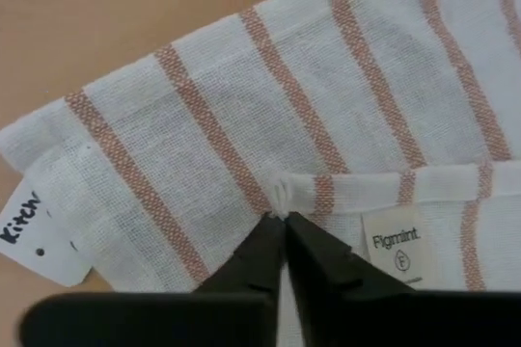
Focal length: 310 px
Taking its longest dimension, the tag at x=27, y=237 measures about 3 cm.
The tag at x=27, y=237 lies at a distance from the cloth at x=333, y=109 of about 12 cm.
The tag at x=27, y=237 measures 2 cm across.
